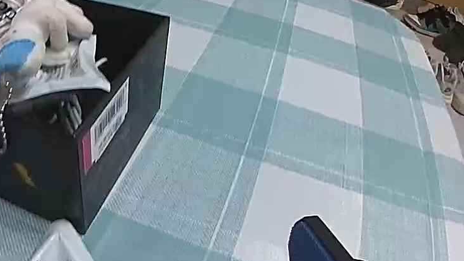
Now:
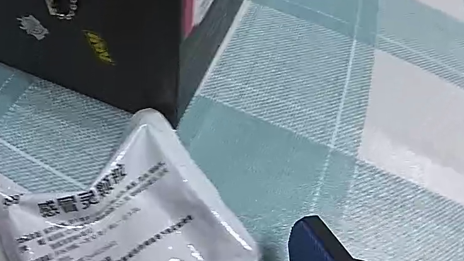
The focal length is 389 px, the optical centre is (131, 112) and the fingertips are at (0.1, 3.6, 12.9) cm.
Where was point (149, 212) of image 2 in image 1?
out of view
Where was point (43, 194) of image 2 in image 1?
out of view
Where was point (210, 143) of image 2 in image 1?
[110, 246]
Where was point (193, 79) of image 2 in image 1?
[99, 197]
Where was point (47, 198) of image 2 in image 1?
out of view
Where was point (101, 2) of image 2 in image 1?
[24, 145]
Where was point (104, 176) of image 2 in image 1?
out of view
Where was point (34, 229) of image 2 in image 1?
out of view
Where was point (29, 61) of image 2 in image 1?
out of view
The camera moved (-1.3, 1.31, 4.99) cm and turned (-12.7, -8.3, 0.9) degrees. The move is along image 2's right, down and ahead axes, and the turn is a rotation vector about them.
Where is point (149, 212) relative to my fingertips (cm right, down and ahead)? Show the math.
Match in image 1: out of view, so can't triangulate
Depth by eye ≈ 12.8 cm
Right of the camera = (x − centre x) × depth ÷ focal length = (149 − 131) × 12.8 ÷ 389 = 0.6 cm
Down from the camera = (y − centre y) × depth ÷ focal length = (212 − 112) × 12.8 ÷ 389 = 3.3 cm
Offset = (right, down, depth) − fingertips = (0.6, 3.3, 12.8) − (0.1, 3.6, 12.9) = (0.5, -0.3, -0.1) cm
Between the fingers? yes
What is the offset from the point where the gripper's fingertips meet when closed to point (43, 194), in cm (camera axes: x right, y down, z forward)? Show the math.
Match in image 1: out of view, so can't triangulate
Depth by eye ≈ 12.7 cm
Right of the camera ≈ -3.0 cm
Down from the camera ≈ 2.8 cm
Offset = (right, down, depth) − fingertips = (-3.0, 2.8, 12.7) − (0.1, 3.6, 12.9) = (-3.1, -0.8, -0.2) cm
Between the fingers? maybe
